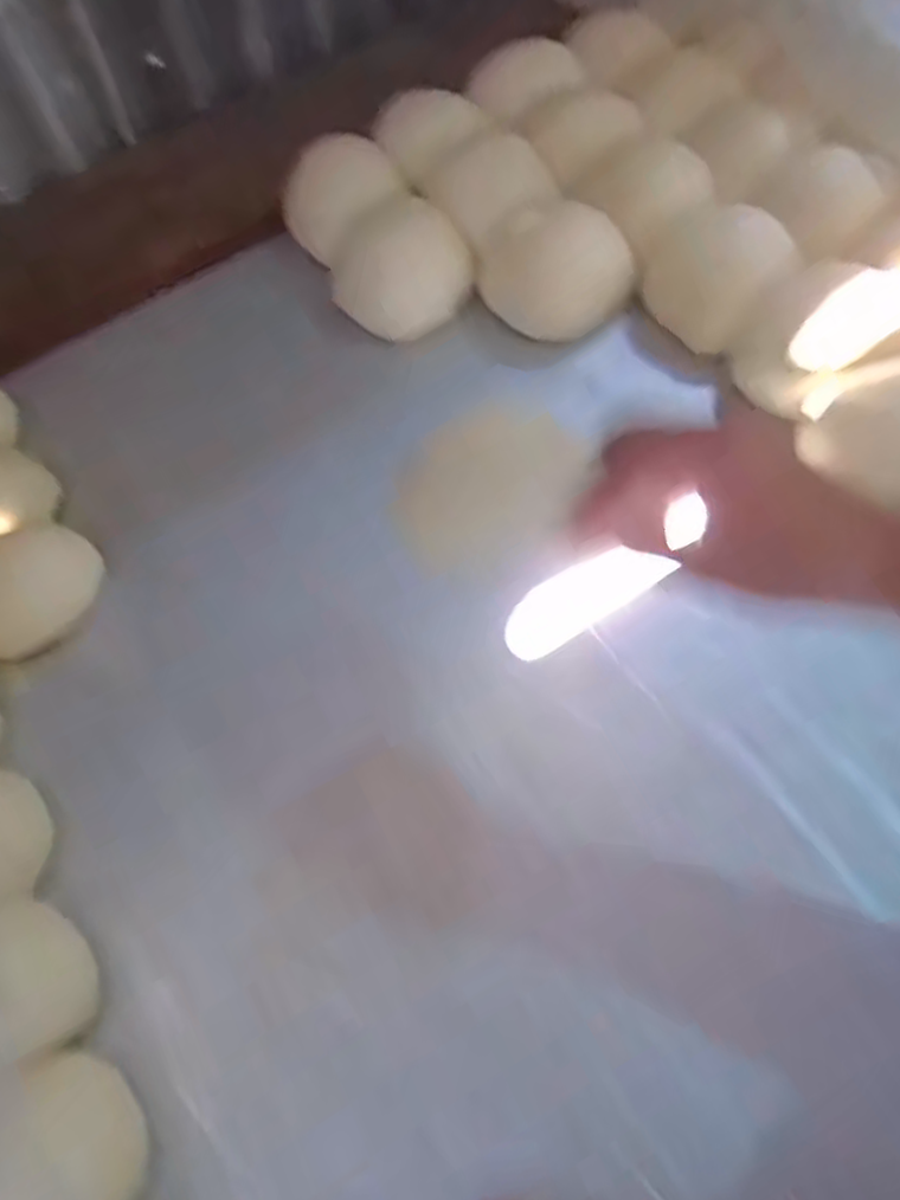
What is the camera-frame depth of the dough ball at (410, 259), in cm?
71.5
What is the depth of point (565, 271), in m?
0.64
